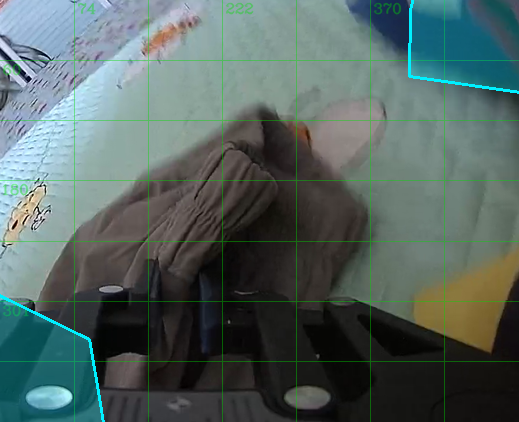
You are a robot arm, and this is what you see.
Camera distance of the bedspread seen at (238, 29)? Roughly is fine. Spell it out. seventeen inches
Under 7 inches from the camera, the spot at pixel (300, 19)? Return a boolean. false
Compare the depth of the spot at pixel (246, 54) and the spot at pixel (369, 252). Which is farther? the spot at pixel (246, 54)
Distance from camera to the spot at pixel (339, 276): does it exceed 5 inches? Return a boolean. true
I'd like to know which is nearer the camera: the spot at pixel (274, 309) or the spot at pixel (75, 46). the spot at pixel (274, 309)
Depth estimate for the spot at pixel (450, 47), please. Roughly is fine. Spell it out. nine inches
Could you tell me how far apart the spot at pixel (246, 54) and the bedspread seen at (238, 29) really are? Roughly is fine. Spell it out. three inches
